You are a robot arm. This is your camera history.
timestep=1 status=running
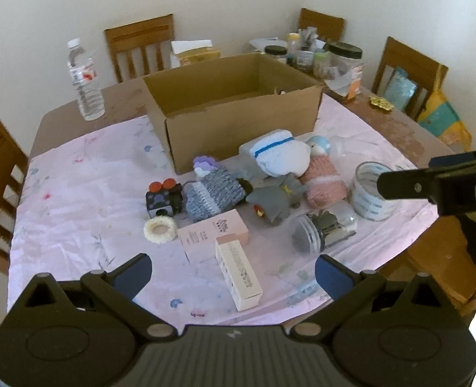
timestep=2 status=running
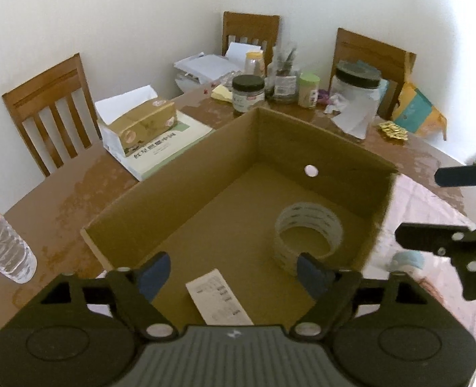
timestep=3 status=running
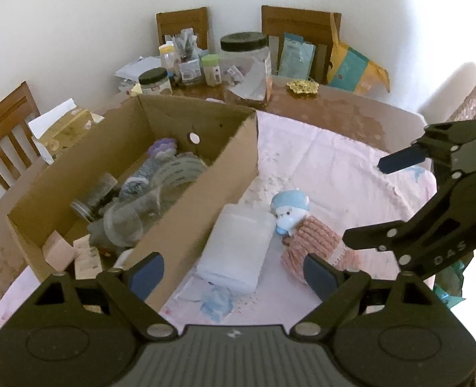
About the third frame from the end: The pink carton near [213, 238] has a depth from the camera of 295 mm.
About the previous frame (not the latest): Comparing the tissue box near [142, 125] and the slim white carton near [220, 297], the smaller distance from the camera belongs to the slim white carton.
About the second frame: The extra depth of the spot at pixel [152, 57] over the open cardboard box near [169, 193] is 799 mm.
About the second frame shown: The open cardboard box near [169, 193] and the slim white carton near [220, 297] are 128 mm apart.
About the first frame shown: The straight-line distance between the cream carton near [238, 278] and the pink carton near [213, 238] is 68 mm.
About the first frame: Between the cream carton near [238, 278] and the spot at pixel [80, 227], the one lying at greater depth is the spot at pixel [80, 227].
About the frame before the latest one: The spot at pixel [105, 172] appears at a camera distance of 417 mm.
